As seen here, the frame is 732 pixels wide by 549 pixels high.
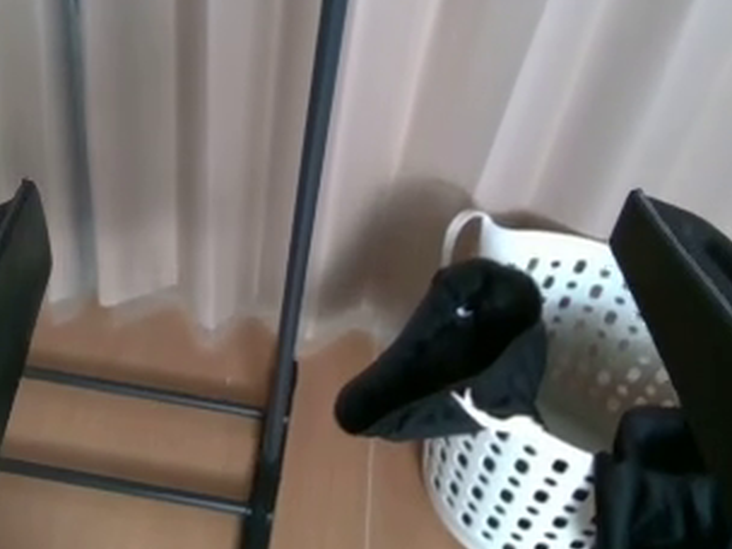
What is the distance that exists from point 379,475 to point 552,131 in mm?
545

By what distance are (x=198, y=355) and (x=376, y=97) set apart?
52.4 centimetres

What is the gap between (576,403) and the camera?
50.06 inches

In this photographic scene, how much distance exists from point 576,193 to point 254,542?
2.108 ft

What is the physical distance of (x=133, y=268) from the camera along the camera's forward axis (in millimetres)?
1235

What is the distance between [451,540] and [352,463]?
174 mm

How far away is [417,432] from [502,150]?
39.6 centimetres

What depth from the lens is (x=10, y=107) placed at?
106.8cm

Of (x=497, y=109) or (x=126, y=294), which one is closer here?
(x=497, y=109)

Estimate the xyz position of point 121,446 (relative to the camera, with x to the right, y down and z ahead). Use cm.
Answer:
(-35.6, 25.0, 111.7)

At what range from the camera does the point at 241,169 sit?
3.662ft

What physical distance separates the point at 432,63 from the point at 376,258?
0.341 metres

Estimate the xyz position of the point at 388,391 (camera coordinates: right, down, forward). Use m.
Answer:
(0.022, 0.127, 0.880)

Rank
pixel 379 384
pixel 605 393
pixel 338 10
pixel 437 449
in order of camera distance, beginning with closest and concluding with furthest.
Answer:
pixel 338 10 < pixel 379 384 < pixel 437 449 < pixel 605 393

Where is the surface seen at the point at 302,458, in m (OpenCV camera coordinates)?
(-0.097, 0.271, 1.168)

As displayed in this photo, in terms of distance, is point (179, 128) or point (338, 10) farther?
point (179, 128)

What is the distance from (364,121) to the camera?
3.388 feet

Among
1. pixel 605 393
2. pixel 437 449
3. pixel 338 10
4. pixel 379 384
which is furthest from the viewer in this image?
pixel 605 393

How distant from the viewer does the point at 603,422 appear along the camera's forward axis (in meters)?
1.250

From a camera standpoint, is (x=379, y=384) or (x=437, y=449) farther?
(x=437, y=449)

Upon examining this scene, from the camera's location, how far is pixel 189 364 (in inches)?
49.36

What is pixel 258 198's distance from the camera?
1.183 metres

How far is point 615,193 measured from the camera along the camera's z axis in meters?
1.099
